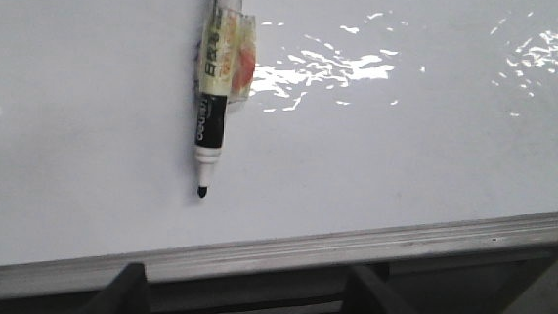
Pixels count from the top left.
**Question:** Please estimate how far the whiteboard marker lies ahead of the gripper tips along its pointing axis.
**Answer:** Approximately 13.4 cm

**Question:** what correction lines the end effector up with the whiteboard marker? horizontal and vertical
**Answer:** 1.1 cm to the left, then 4.1 cm up

